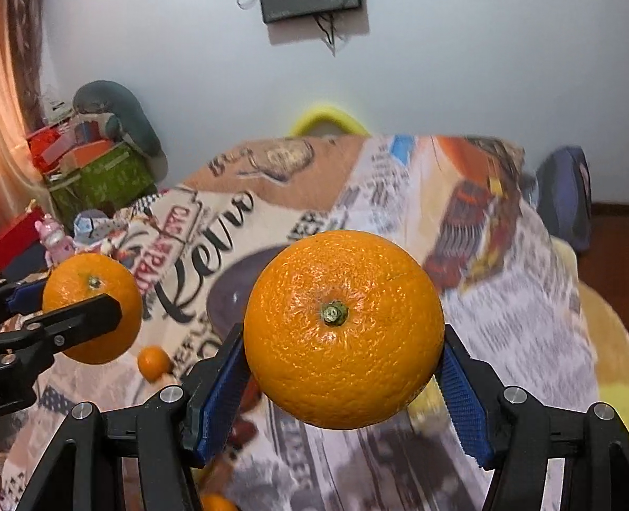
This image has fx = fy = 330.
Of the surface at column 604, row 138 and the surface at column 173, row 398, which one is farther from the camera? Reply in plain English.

The surface at column 604, row 138, by depth.

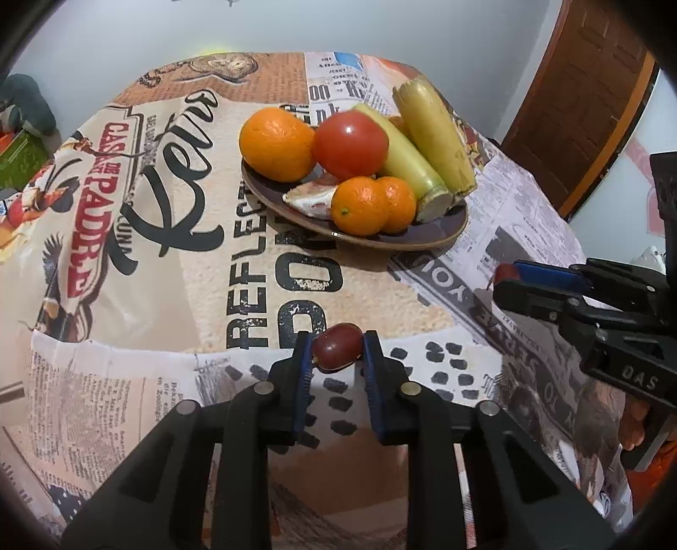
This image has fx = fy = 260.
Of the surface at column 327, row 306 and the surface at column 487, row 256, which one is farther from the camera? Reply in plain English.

The surface at column 487, row 256, by depth.

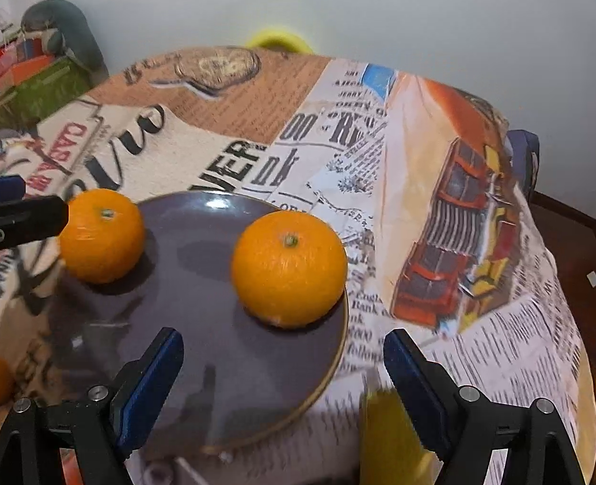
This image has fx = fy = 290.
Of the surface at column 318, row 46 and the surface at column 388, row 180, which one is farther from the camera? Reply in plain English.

The surface at column 318, row 46, by depth.

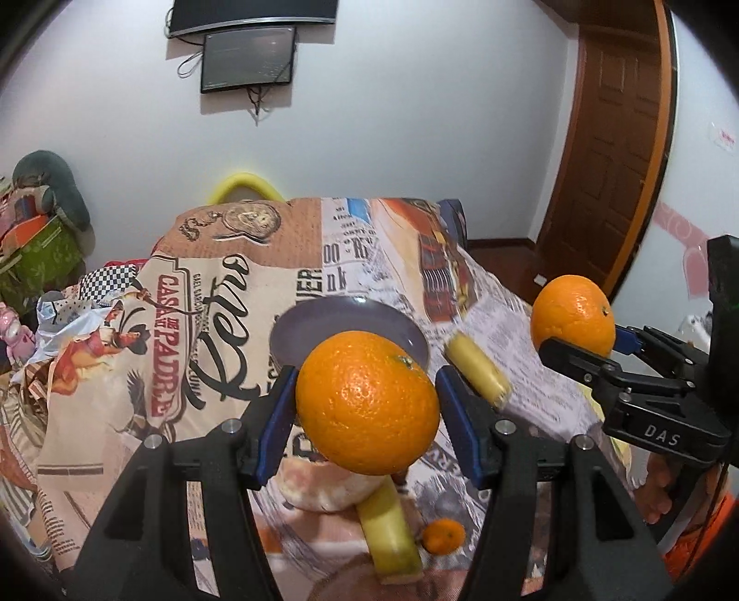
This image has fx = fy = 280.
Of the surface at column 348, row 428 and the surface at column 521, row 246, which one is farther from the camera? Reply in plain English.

The surface at column 521, row 246, by depth.

